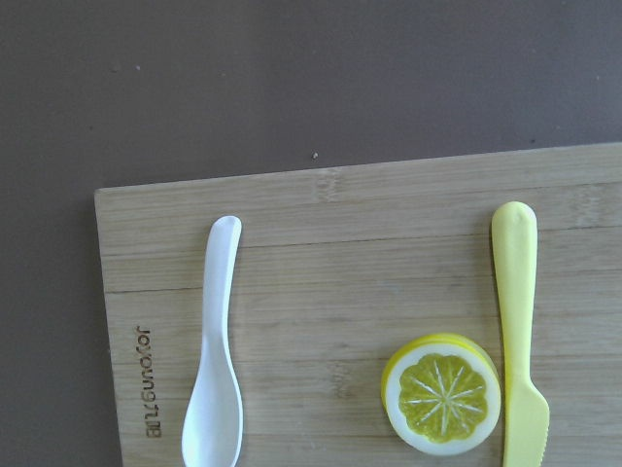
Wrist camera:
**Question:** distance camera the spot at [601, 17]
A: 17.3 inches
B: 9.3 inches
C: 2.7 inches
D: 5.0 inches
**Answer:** B: 9.3 inches

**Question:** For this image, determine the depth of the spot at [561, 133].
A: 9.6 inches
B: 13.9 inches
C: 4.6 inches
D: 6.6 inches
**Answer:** A: 9.6 inches

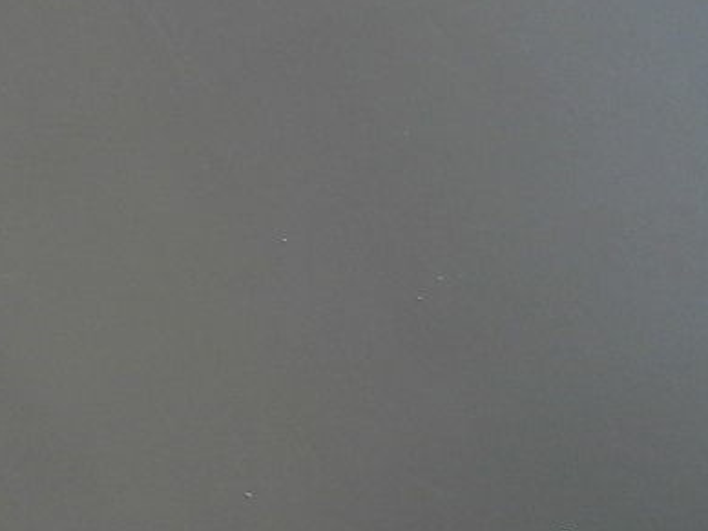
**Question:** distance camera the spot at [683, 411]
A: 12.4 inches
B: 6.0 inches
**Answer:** A: 12.4 inches

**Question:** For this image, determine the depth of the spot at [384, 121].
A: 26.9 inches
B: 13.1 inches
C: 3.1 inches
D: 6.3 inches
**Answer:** B: 13.1 inches

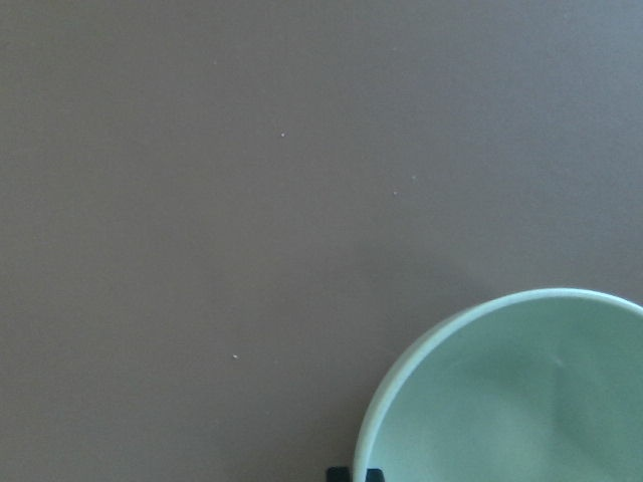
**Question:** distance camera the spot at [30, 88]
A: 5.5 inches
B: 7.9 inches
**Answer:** B: 7.9 inches

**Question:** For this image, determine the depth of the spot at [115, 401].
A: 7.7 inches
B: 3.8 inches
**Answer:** A: 7.7 inches

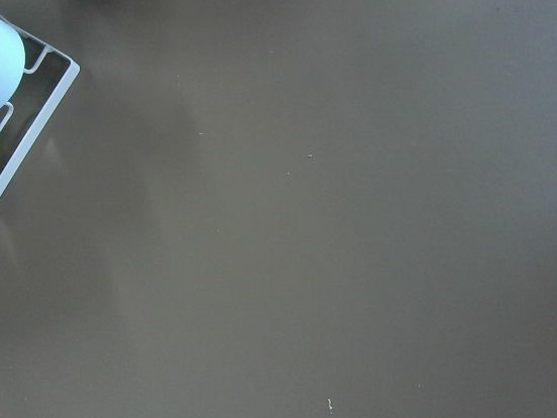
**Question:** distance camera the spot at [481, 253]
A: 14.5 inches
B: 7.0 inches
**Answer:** A: 14.5 inches

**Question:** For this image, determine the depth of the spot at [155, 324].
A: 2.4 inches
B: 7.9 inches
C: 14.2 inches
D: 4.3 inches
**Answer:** C: 14.2 inches

